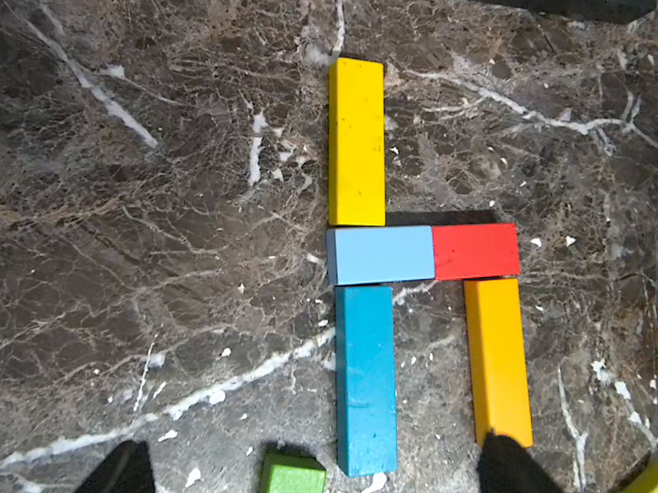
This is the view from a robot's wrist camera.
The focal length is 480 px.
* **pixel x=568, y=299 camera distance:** 33.1 centimetres
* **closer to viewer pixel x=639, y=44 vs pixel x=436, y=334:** pixel x=436, y=334
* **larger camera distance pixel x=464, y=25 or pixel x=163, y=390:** pixel x=464, y=25
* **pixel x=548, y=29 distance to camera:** 33.7 centimetres
